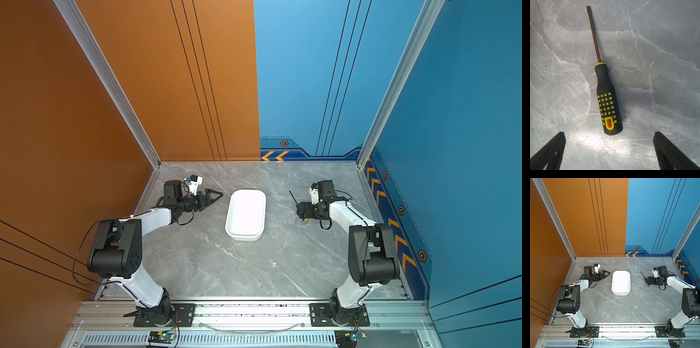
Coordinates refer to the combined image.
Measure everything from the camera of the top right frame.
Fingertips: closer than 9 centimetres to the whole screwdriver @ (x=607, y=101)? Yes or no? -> yes
